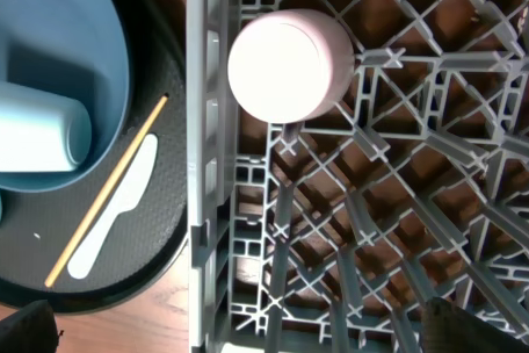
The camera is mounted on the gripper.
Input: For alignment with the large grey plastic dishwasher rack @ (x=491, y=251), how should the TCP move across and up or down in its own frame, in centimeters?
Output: The gripper should go 20.2 cm right and 9.6 cm down.
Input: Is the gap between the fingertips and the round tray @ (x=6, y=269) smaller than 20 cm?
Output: No.
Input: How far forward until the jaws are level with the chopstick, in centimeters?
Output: Around 24.4 cm forward.
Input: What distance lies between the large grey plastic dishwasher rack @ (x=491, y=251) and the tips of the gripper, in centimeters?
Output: The gap is 28.9 cm.
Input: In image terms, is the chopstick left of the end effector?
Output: Yes.
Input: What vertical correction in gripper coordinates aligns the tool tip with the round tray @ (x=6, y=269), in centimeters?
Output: In the gripper's own frame, the vertical correction needed to align with the round tray @ (x=6, y=269) is 17.0 cm down.
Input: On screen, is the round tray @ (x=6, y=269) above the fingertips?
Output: Yes.
